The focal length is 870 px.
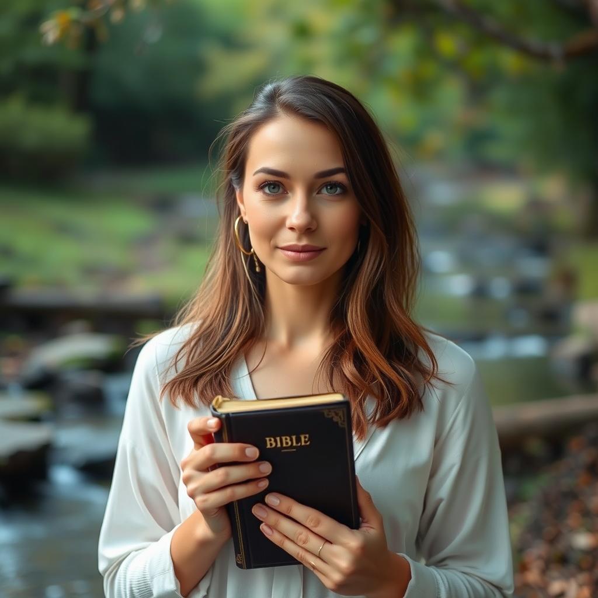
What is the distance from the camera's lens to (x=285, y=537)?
51.8 inches

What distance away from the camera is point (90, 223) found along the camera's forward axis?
1091cm

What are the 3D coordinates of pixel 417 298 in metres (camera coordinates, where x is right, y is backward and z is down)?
(0.25, -1.83, 0.00)

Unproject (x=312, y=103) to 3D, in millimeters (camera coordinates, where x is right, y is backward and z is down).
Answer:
(22, -1463, -329)

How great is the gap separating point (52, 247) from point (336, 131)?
9314mm

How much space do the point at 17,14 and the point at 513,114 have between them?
19.8ft

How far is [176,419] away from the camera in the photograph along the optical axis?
5.01ft

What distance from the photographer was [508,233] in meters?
13.3

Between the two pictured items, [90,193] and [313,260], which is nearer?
[313,260]

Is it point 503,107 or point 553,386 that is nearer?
point 553,386

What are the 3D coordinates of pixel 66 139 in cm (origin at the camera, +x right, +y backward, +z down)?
(-288, -1080, -198)

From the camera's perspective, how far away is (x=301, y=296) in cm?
162

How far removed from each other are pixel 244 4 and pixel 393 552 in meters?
10.9

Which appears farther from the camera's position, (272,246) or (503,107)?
(503,107)

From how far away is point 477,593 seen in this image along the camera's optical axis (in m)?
1.49

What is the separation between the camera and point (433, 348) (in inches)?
61.9

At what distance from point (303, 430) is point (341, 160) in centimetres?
47

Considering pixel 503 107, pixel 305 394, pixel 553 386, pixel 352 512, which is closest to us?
pixel 352 512

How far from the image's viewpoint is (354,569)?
1.30 metres

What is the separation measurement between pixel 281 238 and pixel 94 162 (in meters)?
10.3

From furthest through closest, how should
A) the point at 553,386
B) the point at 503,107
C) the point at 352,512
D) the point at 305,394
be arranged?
the point at 503,107, the point at 553,386, the point at 305,394, the point at 352,512

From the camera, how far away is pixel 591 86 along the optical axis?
9914 mm

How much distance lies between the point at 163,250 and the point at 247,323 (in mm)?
9693
